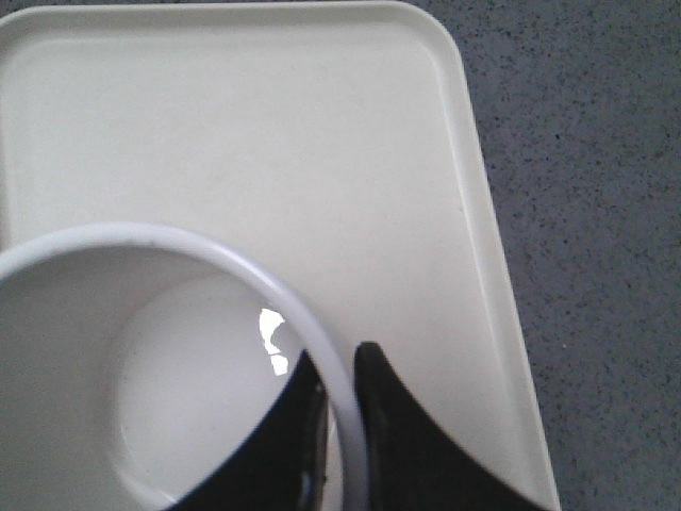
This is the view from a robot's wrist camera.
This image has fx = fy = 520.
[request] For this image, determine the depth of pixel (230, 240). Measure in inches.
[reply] Approximately 9.1in.
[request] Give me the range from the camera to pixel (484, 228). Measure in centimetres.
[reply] Approximately 25.4cm.
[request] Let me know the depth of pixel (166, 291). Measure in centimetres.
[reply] Approximately 16.4cm.
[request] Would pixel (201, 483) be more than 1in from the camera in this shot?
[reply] Yep.
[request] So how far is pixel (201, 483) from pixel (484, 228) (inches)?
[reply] Approximately 8.3in.
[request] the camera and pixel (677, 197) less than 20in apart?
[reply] Yep.
